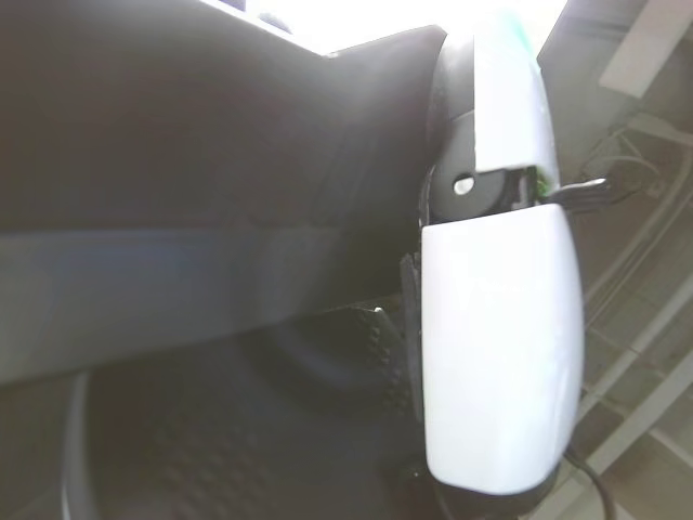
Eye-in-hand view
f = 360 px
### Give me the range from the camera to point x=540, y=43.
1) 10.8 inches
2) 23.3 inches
2

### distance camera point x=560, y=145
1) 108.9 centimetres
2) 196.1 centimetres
2

